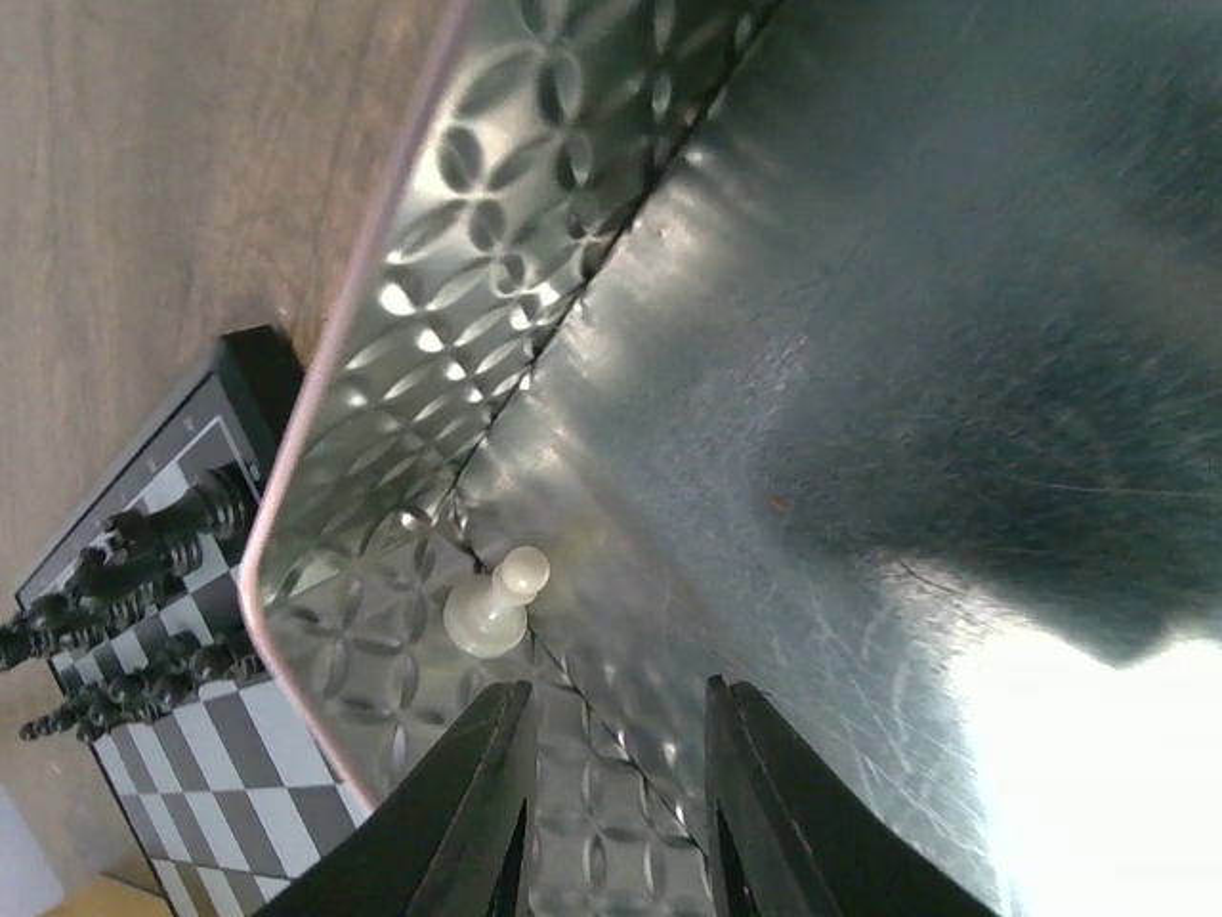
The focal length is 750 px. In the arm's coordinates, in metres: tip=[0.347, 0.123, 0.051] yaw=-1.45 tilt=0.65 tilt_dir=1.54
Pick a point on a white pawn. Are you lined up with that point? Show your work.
White pawn: at (485, 606)
Going straight down, the gripper lands at: (739, 621)
Error right in the picture ~ -0.043 m
Error up in the picture ~ -0.007 m (measured parallel to the ground, though from here the point appears above the landing spot)
Picture right, in the arm's axes = (cos(yaw), sin(yaw)) = (cos(-1.45), sin(-1.45)) = (0.121, -0.993)
Picture up, in the arm's axes = (-sin(yaw), cos(yaw)) = (0.993, 0.121)
Move = error right * picture right + error up * picture up = -0.043 * (0.121, -0.993) + (-0.007) * (0.993, 0.121) = (-0.012, 0.042) m
Goal = tip + move = (0.347, 0.123) + (-0.012, 0.042) = (0.335, 0.165) m
Length of the move = sqrt((-0.012)**2 + 0.042**2) = 0.044 m
Lined up (within 0.02 m)? 0.044 >= 0.02, so no
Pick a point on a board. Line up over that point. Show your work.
Board: at (231, 797)
Going straight down, the gripper lands at: (739, 621)
Error right in the picture ~ -0.173 m
Error up in the picture ~ -0.127 m
Picture right, in the arm's axes = (cos(yaw), sin(yaw)) = (cos(-1.45), sin(-1.45)) = (0.121, -0.993)
Picture up, in the arm's axes = (-sin(yaw), cos(yaw)) = (0.993, 0.121)
Move = error right * picture right + error up * picture up = -0.173 * (0.121, -0.993) + (-0.127) * (0.993, 0.121) = (-0.147, 0.156) m
Goal = tip + move = (0.347, 0.123) + (-0.147, 0.156) = (0.200, 0.279) m
Length of the move = sqrt((-0.147)**2 + 0.156**2) = 0.214 m
Lined up before the move (within 0.02 m)? 0.214 >= 0.02, so no
